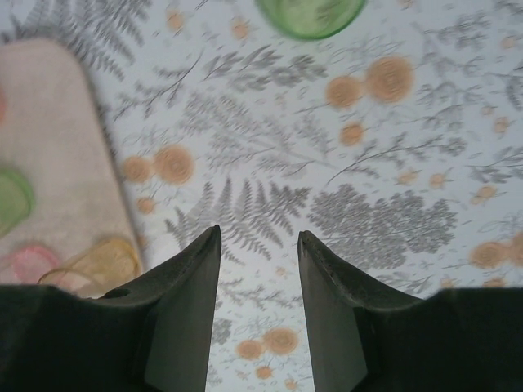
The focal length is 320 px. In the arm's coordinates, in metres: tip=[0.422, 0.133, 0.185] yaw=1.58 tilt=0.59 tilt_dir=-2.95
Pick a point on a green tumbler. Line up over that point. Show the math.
Green tumbler: pixel (306, 20)
Going straight down, the gripper lands at: (282, 164)
Offset right in the image ≈ 0.018 m
Offset up in the image ≈ 0.125 m
Image right, in the arm's axes = (cos(yaw), sin(yaw)) = (cos(1.58), sin(1.58)) = (-0.009, 1.000)
Image up, in the arm's axes = (-sin(yaw), cos(yaw)) = (-1.000, -0.009)
Move = offset right * image right + offset up * image up = 0.018 * (-0.009, 1.000) + 0.125 * (-1.000, -0.009) = (-0.125, 0.017) m
Goal = tip + move = (0.422, 0.133) + (-0.125, 0.017) = (0.297, 0.150) m
Distance to move = sqrt((-0.125)^2 + 0.017^2) = 0.126 m
Lined up already (within 0.02 m)? 0.126 >= 0.02, so no
